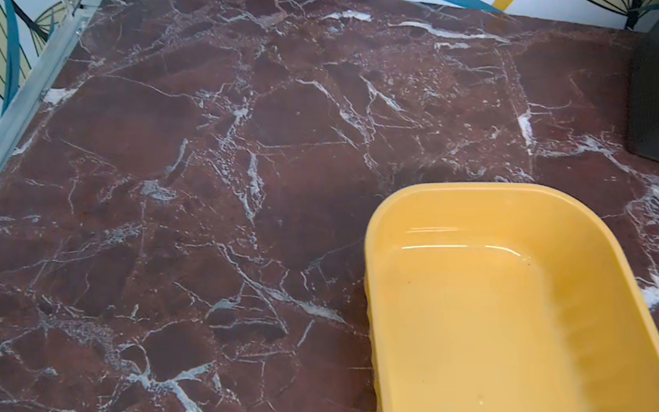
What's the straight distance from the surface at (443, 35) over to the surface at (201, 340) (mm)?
Around 391 mm.
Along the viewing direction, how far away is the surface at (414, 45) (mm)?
It's about 463 mm away.
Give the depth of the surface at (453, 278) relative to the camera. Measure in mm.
Maybe 327 mm.
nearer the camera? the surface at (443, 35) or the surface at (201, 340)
That would be the surface at (201, 340).
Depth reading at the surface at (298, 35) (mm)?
453 mm or so.
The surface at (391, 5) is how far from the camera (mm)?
About 493 mm from the camera.
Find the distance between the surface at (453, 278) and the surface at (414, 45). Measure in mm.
Roughly 253 mm in a straight line.
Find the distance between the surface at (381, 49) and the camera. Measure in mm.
Somewhere near 454 mm.
